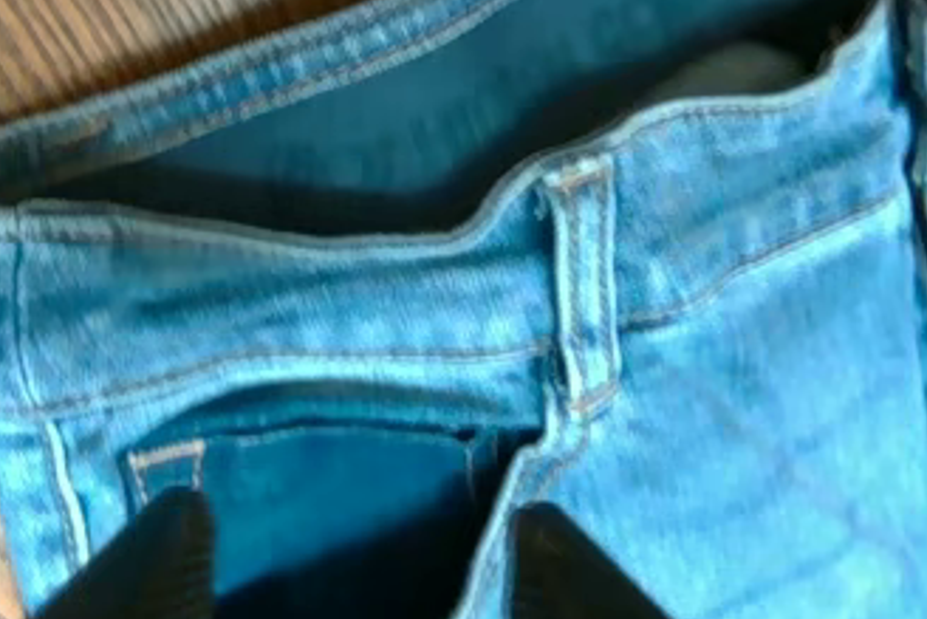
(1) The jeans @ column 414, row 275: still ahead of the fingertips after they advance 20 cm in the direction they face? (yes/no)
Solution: no
